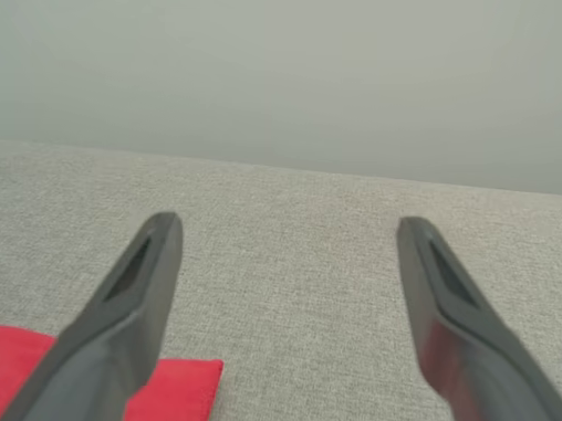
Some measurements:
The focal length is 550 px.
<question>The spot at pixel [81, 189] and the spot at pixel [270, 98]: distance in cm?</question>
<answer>Around 30.8 centimetres, point to point.</answer>
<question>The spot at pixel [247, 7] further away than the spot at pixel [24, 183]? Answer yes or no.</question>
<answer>Yes.</answer>
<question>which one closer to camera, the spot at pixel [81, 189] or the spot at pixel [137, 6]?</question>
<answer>The spot at pixel [81, 189] is closer.</answer>
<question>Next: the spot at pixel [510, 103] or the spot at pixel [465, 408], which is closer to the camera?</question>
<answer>The spot at pixel [465, 408] is closest.</answer>
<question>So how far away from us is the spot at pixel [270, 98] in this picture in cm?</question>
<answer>Close to 66.7 centimetres.</answer>
